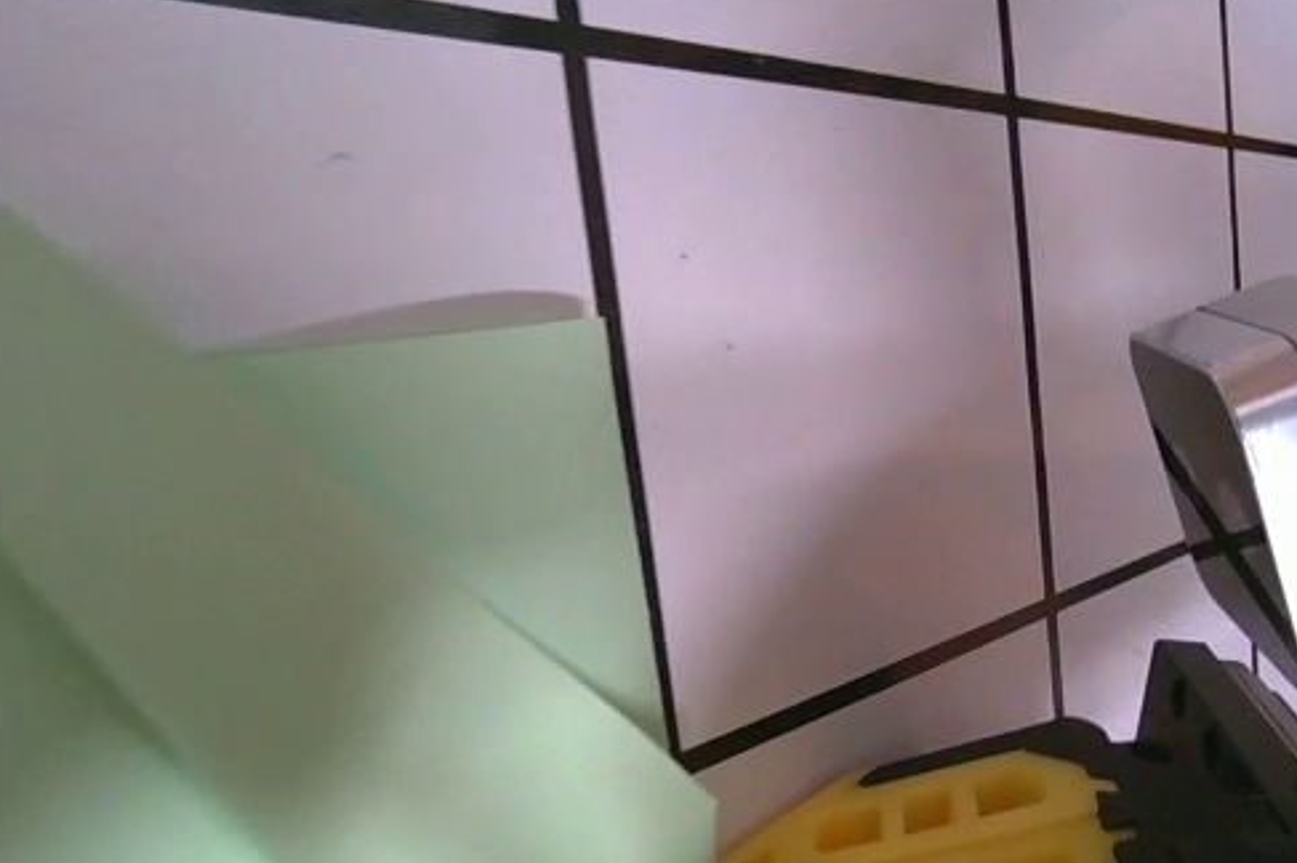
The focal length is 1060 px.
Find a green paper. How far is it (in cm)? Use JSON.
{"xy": [448, 795], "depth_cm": 12.8}
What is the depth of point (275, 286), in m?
0.112
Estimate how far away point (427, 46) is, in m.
0.123
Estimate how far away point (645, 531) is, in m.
0.147
